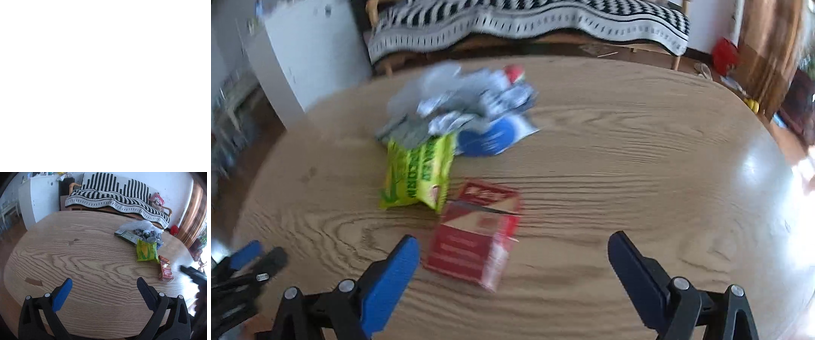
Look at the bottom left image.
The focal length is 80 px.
Give me the range from the camera to the red box at (165, 270). (Unit: inches)
Answer:
7.4
Please tell me the depth of the surface at (103, 237) as seen from the camera. (Unit: inches)
Answer:
10.6
How far is the red box at (165, 270) away from the surface at (103, 237), in inches?
Answer:
9.2
Measured from the camera, is the surface at (36, 247) farther than the surface at (141, 302)?
Answer:
Yes
Is it the case that the surface at (87, 202) is closer to the camera than the surface at (116, 291)?
Answer:
No
Which is farther out, the surface at (81, 243) or the surface at (148, 199)?
Answer:
surface at (148, 199)
need distance the surface at (81, 243) to the surface at (36, 247)
(Unit: inches)
Answer:
6.6
